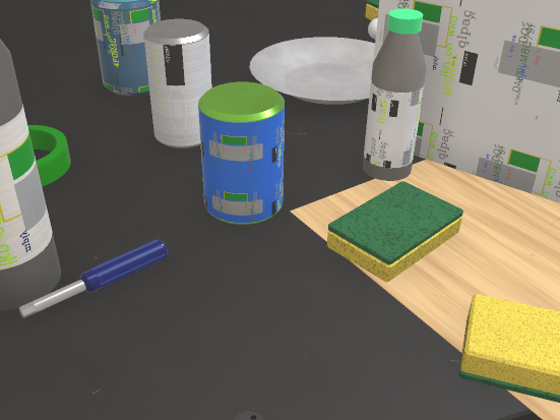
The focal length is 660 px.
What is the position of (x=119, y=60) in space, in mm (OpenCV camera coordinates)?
(-193, -179, 797)

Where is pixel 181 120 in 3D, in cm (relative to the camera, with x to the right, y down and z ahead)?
(-10.3, -9.4, 69.6)

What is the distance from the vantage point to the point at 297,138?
74.0cm

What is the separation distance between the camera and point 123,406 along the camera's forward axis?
1.419ft

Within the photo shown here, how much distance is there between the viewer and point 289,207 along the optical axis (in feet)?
2.058

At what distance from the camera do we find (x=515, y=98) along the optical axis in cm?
61.7

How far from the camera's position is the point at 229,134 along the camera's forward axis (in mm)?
548

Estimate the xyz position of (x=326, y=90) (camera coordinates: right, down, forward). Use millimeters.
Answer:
(58, -150, 839)

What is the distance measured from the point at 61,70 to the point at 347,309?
57.8cm

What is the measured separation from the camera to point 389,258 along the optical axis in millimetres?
525

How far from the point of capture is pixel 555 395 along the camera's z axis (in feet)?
1.439

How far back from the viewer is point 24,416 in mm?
424

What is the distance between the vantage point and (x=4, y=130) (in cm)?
43.9
